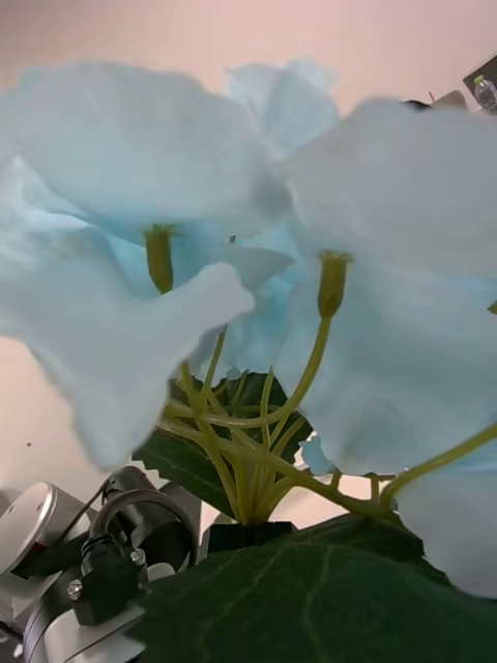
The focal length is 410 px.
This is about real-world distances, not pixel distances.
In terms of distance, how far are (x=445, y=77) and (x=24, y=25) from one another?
7.209 ft

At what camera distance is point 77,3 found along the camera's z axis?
2.041 m

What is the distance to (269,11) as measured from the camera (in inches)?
82.67

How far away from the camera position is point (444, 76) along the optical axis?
7.014 feet

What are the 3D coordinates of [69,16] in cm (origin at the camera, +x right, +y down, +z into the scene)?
(-88.3, -161.7, 205.3)

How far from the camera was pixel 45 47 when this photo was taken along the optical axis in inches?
81.73

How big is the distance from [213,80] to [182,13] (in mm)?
343

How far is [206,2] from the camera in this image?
81.80 inches

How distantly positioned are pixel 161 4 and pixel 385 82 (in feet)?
4.072

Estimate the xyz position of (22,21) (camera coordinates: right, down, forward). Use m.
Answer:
(-1.117, -1.577, 2.038)

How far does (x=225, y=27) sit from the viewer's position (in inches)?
83.09

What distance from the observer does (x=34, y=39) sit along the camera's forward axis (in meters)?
2.063

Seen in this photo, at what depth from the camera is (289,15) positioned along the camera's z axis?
2.106 metres

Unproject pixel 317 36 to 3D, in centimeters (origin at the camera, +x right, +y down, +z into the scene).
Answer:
(39.3, -156.9, 213.2)

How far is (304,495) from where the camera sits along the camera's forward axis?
59.2cm

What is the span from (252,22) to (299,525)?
2.452 metres
